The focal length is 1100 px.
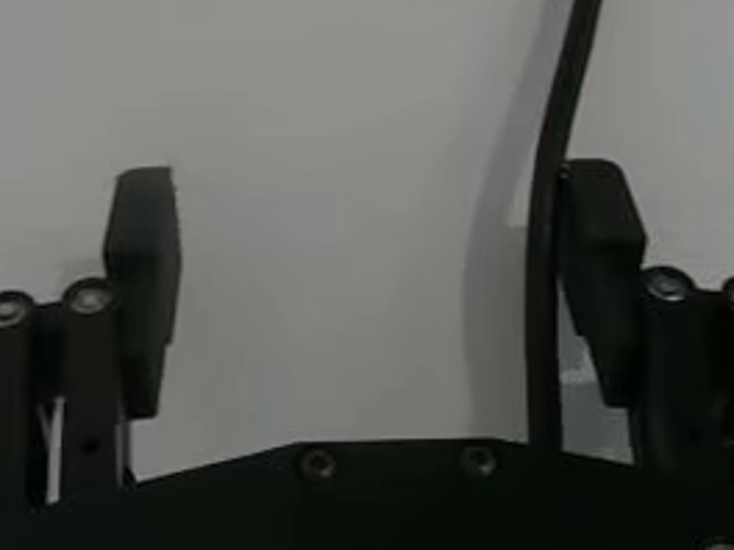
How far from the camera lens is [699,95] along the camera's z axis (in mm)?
194

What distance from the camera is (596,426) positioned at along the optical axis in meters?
0.183

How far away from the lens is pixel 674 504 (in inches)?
4.63

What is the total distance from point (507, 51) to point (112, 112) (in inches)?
2.87

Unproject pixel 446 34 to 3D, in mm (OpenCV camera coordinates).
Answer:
(15, -44, 198)

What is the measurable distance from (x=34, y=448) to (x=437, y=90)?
0.095 metres

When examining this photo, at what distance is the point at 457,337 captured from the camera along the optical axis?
18.3 cm

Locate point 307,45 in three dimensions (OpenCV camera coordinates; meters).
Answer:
(-0.011, -0.042, 0.198)

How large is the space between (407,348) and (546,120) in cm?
4.6

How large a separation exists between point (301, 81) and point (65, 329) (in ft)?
0.226

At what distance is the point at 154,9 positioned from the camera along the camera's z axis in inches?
7.95

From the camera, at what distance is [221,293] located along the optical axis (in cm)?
18.6

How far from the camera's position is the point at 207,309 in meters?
0.185

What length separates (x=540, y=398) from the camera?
179 mm

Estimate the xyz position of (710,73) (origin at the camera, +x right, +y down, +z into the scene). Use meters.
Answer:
(0.062, -0.036, 0.195)

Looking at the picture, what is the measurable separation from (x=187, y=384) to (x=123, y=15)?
7.2cm

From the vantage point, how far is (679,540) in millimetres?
114
